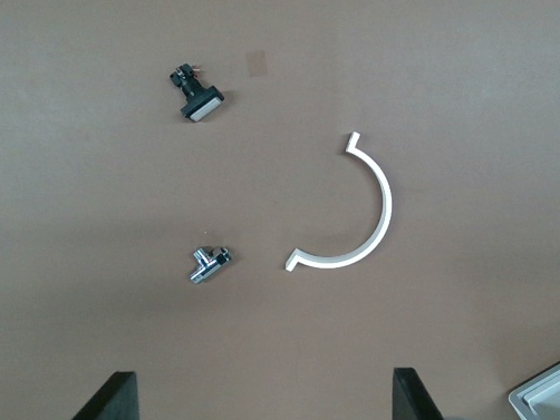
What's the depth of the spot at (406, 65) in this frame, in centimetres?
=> Somewhere near 52.8cm.
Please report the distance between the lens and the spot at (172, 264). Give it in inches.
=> Maybe 22.7in.
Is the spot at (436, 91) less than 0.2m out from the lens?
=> no
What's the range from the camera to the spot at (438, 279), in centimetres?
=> Maybe 56.7cm.
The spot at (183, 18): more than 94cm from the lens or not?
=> no
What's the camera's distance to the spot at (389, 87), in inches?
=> The camera is 21.0in from the spot at (389, 87).
